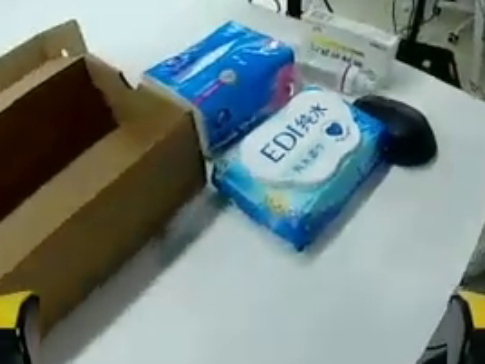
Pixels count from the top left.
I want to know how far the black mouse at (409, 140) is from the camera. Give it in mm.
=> Somewhere near 343 mm.
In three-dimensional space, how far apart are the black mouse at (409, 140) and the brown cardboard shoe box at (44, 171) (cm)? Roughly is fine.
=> Somewhere around 37 cm.
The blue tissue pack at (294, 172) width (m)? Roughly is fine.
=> My estimate is 0.13 m.
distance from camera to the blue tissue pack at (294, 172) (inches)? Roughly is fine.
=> 11 in or so.
